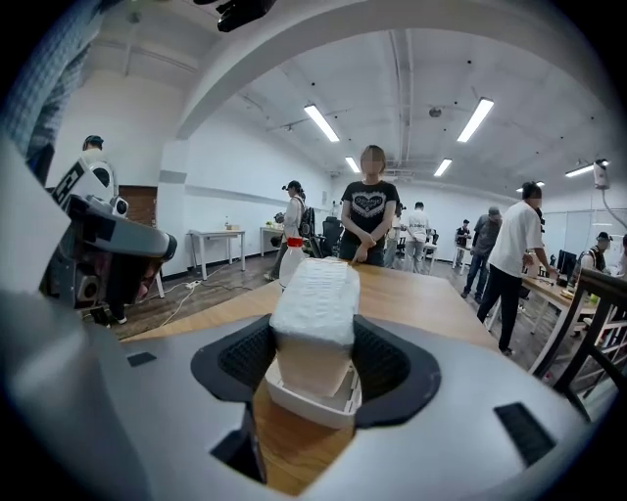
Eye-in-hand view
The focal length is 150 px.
In terms of distance from the camera, by what margin does the spot at (x=250, y=255) exceed the spot at (x=227, y=211)?
2.2 ft

What's the spatial distance between the spot at (x=294, y=113) and the spot at (x=351, y=115)?
3.9 ft

The spot at (x=208, y=245) is how far from the camera?
7.7 ft

